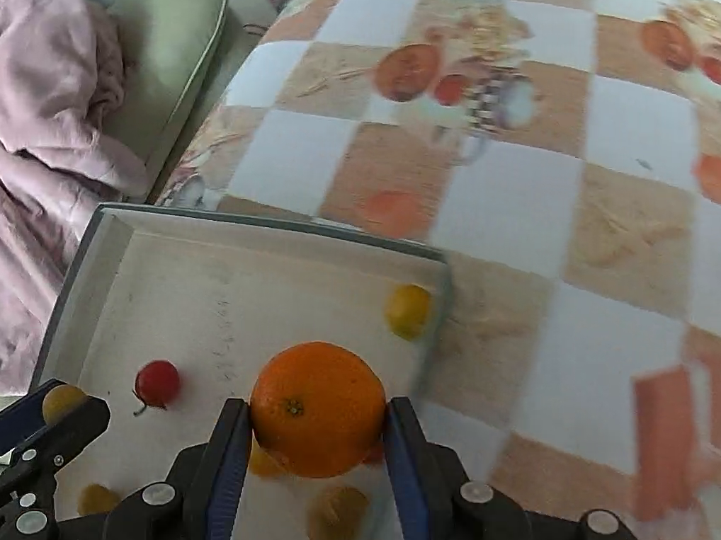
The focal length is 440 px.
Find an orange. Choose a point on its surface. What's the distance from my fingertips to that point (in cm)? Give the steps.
Where the fingertips would meet: at (318, 422), depth: about 12.9 cm
Orange: at (316, 398), depth: about 10.8 cm
Ahead = object depth - fingertip depth = 10.8 - 12.9 = -2.1 cm
Right of the fingertips: about -0.1 cm
Down from the fingertips: about -1.2 cm
Distance = sqrt(ahead^2 + right^2 + down^2) = sqrt((-2.1)^2 + (-0.1)^2 + (-1.2)^2) = 2.4 cm
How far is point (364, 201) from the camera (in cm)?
21.5
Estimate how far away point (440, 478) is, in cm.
7.8
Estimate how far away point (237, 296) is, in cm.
21.7
